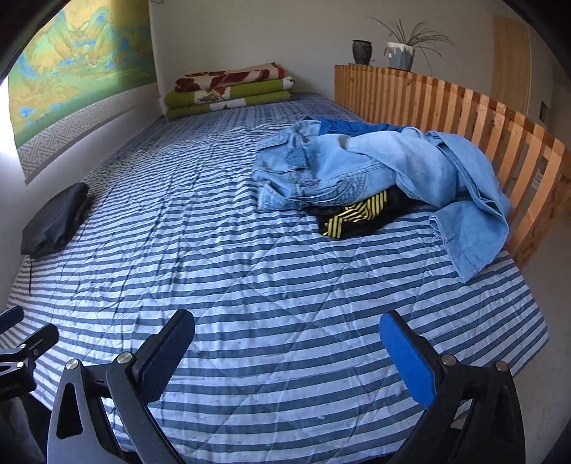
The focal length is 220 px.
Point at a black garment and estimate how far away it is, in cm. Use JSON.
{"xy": [363, 218], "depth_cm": 31.8}
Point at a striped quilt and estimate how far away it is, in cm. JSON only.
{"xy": [286, 372], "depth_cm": 20.1}
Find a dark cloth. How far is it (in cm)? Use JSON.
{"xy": [330, 126], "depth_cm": 48.2}
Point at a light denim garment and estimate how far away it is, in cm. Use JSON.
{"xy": [302, 168], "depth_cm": 40.2}
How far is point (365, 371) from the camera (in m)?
0.193
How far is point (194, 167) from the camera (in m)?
0.533
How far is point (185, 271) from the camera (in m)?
0.300
